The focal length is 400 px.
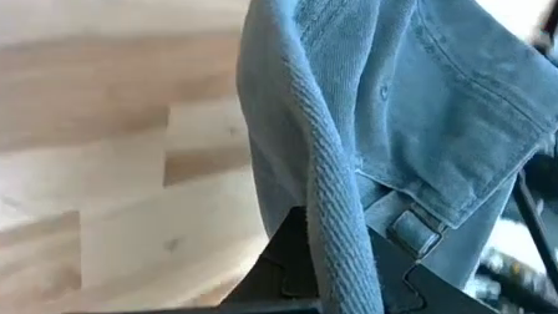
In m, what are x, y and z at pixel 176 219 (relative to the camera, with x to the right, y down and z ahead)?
(-0.058, 0.036, 0.232)

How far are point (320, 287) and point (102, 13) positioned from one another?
0.459ft

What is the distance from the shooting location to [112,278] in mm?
218

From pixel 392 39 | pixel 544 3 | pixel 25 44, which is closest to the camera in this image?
pixel 25 44

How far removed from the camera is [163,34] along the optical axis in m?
0.178

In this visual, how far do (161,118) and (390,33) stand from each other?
0.115m

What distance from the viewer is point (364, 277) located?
0.065 m

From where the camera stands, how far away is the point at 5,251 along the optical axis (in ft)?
0.562

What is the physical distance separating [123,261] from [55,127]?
8.6 cm

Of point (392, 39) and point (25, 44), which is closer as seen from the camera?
point (25, 44)

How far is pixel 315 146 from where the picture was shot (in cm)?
8.4

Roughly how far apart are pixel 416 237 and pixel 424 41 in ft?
0.321

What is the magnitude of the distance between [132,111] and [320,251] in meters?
0.140

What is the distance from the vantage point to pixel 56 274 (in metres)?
0.193

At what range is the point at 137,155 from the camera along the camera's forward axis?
0.641 ft

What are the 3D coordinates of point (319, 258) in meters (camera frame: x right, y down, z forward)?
(0.007, 0.017, 0.068)

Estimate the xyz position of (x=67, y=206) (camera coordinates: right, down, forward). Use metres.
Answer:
(-0.092, 0.022, 0.182)

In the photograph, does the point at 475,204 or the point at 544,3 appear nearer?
the point at 475,204

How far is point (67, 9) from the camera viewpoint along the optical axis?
14.8 centimetres

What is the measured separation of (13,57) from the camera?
0.471 feet

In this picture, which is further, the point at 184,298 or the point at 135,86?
the point at 184,298

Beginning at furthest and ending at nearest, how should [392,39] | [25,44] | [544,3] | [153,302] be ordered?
[544,3]
[153,302]
[392,39]
[25,44]

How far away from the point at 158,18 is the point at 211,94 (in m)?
0.048
